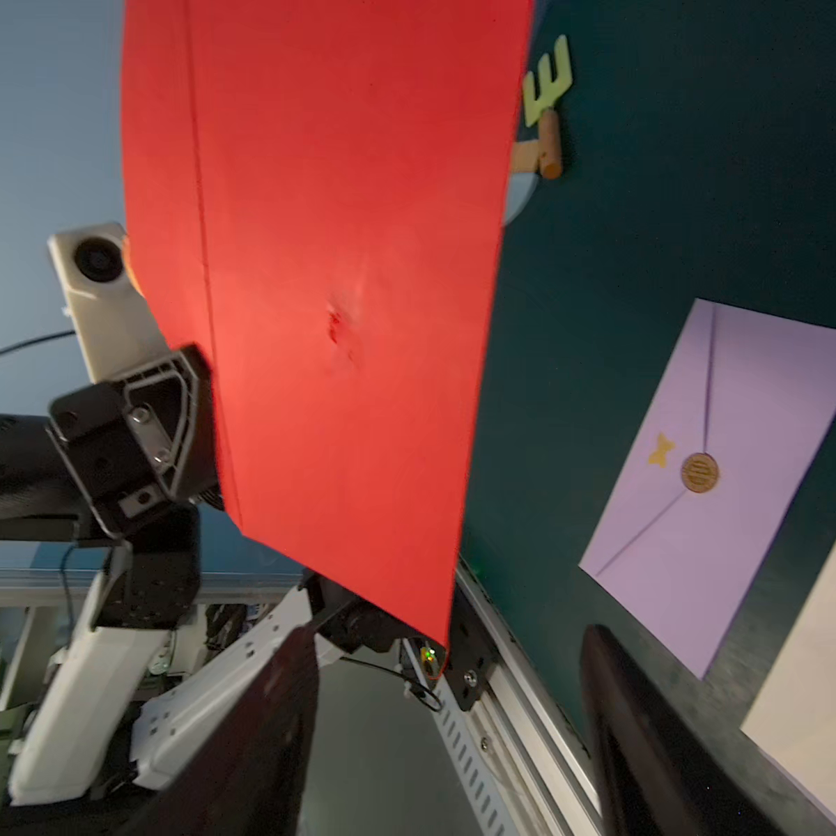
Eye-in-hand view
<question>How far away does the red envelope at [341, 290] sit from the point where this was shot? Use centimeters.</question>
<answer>13</answer>
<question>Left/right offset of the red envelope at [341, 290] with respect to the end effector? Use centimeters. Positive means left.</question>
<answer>+3</answer>
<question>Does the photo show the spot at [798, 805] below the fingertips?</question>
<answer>yes</answer>
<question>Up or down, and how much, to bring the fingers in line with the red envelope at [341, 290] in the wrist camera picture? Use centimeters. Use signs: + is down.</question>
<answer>-5</answer>
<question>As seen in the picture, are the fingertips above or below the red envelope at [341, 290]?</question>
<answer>below</answer>
